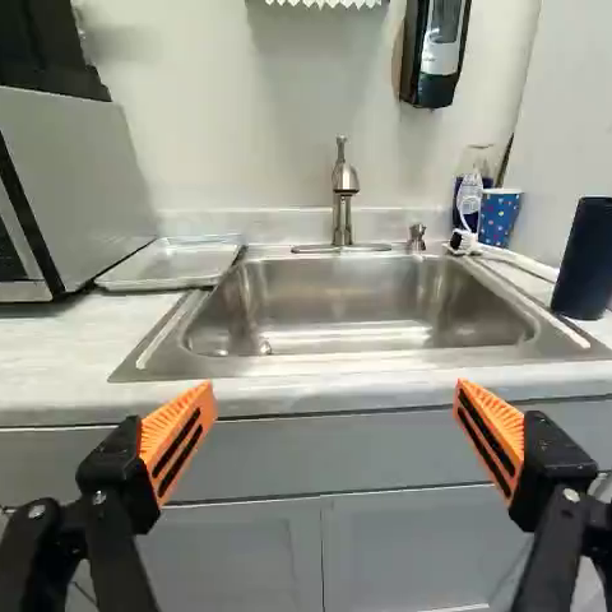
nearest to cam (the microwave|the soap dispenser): the microwave
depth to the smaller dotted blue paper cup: 27.1in
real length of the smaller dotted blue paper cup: 5.1in
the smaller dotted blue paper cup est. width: 3.2in
